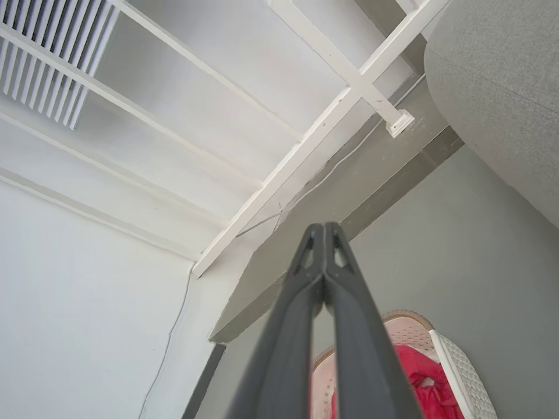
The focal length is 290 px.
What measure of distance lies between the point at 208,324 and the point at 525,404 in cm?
100.3

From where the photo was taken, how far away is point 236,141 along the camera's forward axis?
1.039 meters

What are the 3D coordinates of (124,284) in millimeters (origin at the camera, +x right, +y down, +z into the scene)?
(-505, 249, 998)

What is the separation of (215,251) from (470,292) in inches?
30.81

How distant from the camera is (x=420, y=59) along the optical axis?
78.8cm

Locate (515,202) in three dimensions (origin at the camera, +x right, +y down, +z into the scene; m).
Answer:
(0.425, -0.013, 0.463)

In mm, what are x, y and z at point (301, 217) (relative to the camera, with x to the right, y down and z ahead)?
(78, 29, 985)

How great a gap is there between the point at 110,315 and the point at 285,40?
102.4cm

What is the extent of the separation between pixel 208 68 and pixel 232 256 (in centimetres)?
70.2

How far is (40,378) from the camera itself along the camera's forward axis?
2.927 ft

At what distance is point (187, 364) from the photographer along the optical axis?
1092mm

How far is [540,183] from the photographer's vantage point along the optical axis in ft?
0.738

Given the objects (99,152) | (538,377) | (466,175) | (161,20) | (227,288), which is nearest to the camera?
(538,377)

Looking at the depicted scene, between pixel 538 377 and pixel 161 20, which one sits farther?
pixel 161 20

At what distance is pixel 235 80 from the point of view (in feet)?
3.010

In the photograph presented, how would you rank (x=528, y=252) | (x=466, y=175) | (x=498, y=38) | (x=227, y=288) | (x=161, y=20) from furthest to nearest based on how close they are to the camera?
(x=227, y=288) > (x=161, y=20) > (x=466, y=175) > (x=528, y=252) > (x=498, y=38)

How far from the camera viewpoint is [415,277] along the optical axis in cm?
57.4

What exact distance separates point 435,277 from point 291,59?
74.0 centimetres

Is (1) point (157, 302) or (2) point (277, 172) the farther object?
(1) point (157, 302)

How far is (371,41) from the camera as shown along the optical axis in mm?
840

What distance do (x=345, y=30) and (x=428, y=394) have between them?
918 mm

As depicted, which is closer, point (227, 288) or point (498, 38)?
point (498, 38)

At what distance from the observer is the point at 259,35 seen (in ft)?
2.753
